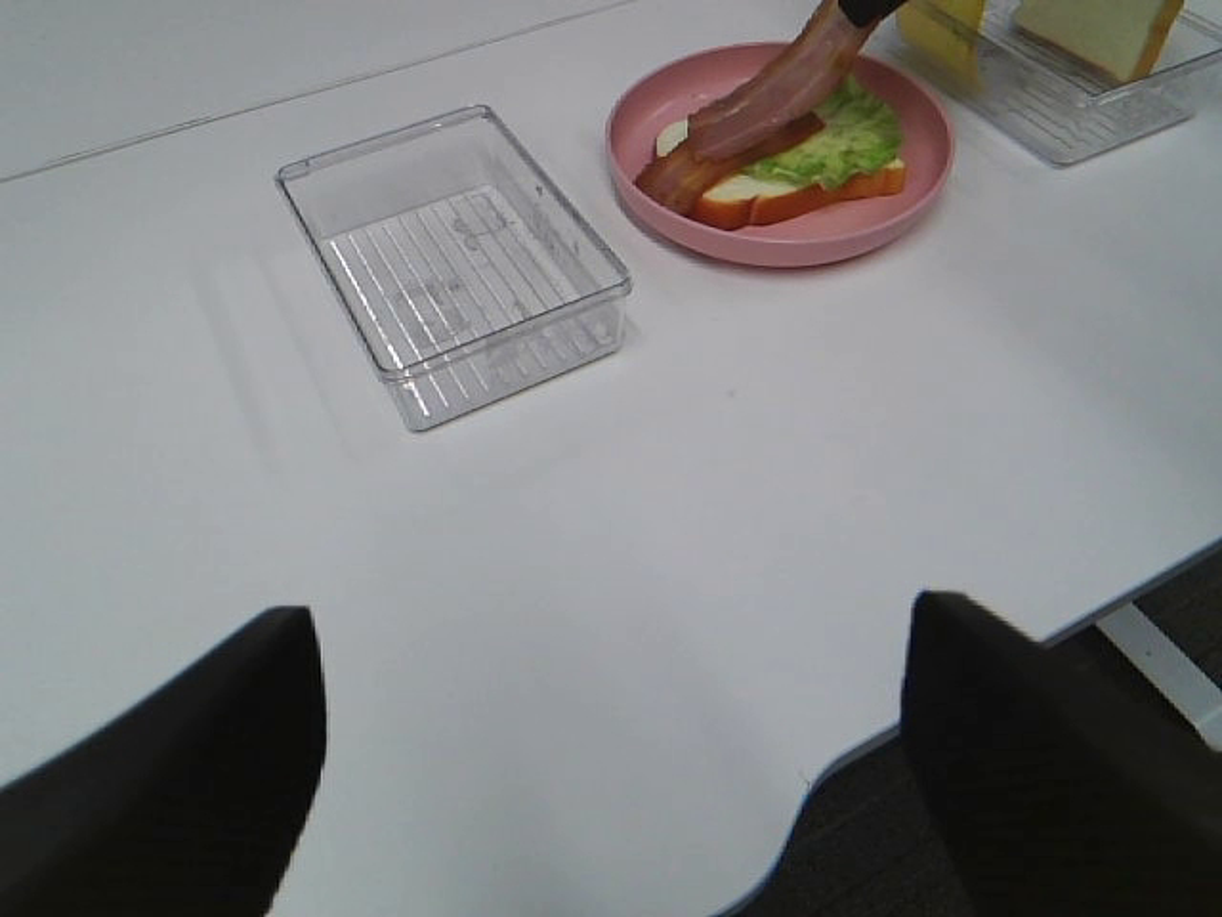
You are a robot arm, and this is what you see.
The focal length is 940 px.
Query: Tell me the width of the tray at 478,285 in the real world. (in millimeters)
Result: Around 137 millimeters.
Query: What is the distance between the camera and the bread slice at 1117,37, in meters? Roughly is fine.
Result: Around 0.63 meters.
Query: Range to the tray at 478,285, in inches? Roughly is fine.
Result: Around 21 inches.
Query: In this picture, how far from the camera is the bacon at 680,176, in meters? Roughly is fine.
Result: Around 0.56 meters.
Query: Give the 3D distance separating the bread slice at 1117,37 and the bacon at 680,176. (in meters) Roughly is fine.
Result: Around 0.32 meters.
